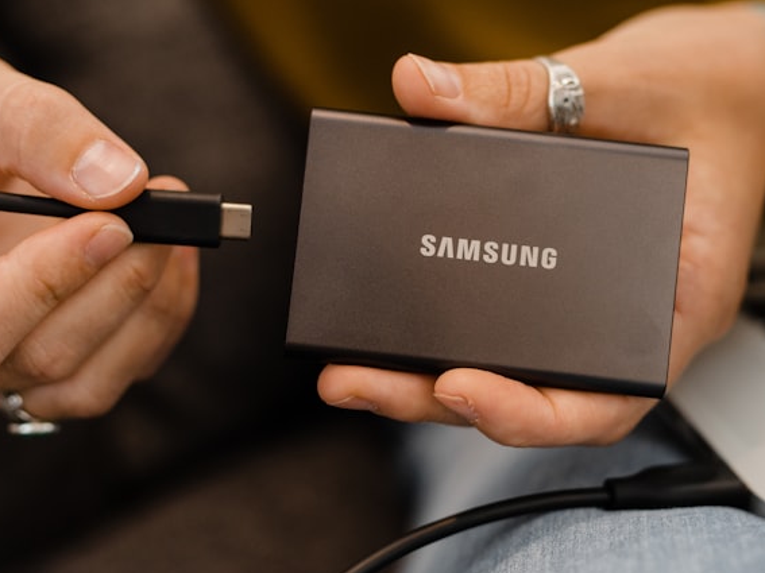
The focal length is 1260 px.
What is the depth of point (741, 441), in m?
0.30
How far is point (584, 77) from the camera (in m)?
0.30
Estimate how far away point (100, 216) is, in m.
0.27
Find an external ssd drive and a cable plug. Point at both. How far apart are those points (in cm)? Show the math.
External ssd drive: pixel (489, 252), depth: about 27.6 cm
Cable plug: pixel (677, 488), depth: about 28.7 cm
Gap across the image: about 6.8 cm
Depth gap = 28.7 - 27.6 = 1.1 cm
Distance = sqrt(gap across the image^2 + depth gap^2) = sqrt(6.8^2 + 1.1^2) = 6.9 cm
